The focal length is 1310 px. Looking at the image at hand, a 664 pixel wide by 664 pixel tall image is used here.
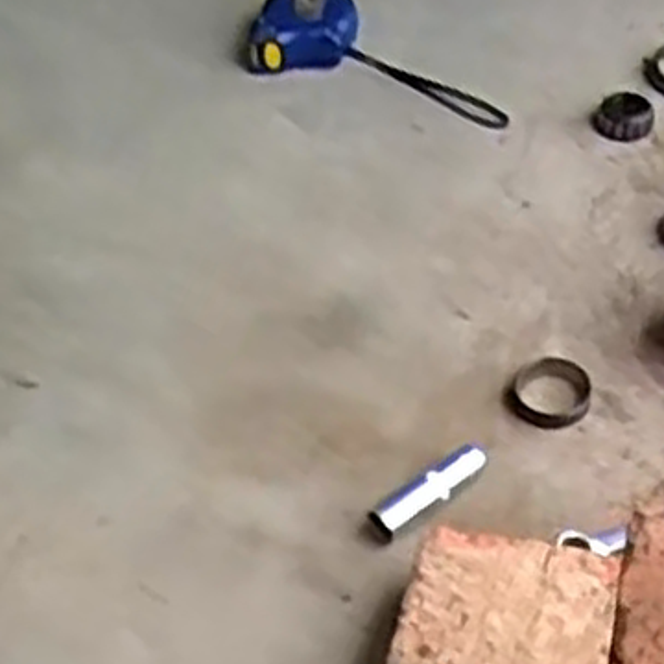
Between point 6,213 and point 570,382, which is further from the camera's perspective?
point 6,213

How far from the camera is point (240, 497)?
2.571 feet

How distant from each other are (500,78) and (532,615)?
519 mm

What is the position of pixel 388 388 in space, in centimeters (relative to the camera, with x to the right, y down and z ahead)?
(3.6, 3.6, 83.3)

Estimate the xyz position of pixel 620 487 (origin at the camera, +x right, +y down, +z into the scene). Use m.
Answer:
(0.172, 0.093, 0.767)

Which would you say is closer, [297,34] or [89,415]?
[89,415]

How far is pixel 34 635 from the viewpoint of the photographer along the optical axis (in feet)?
2.38

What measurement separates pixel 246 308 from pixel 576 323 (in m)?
0.22

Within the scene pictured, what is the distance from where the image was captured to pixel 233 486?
2.591 ft

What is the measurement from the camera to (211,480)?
79.3 centimetres

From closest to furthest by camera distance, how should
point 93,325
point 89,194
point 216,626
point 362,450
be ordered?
point 216,626 < point 362,450 < point 93,325 < point 89,194

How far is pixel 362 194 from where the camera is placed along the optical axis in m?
0.96

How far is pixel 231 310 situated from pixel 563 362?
227 millimetres

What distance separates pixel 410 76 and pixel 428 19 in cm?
8.1

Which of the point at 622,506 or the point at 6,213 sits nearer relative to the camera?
the point at 622,506

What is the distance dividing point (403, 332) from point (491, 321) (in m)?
0.06

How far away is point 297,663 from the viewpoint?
70.1cm

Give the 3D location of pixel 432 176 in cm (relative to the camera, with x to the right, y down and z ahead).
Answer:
(7.4, -11.4, 97.3)

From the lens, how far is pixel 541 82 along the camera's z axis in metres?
1.02

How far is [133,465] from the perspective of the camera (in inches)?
31.65

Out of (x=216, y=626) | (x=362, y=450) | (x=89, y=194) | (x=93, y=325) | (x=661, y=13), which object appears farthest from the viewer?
(x=661, y=13)

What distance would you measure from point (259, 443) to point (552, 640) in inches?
9.51

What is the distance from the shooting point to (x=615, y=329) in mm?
850
